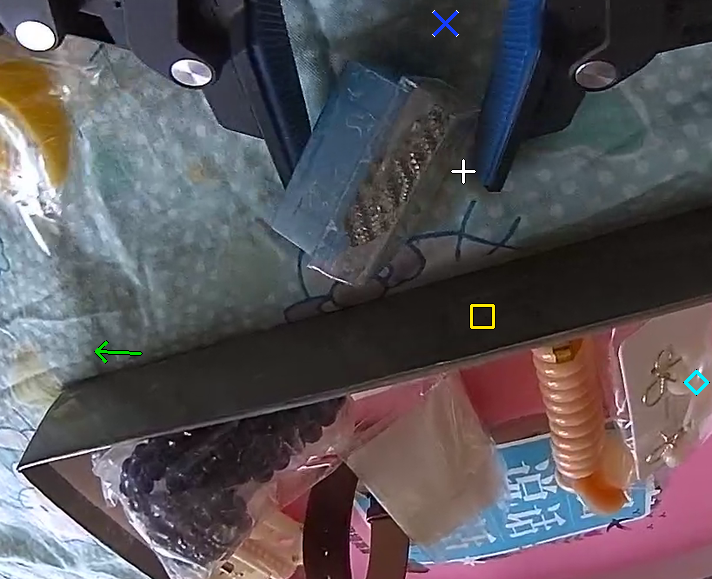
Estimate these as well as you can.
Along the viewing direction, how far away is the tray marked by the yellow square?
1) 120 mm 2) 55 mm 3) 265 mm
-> 1
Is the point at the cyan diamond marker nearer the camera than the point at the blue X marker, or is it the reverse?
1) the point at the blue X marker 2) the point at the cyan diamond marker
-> 1
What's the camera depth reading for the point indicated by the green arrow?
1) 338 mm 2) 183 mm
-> 2
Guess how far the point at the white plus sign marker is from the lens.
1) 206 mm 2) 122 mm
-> 2
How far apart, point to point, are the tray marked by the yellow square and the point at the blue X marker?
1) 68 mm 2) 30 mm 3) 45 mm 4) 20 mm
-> 1
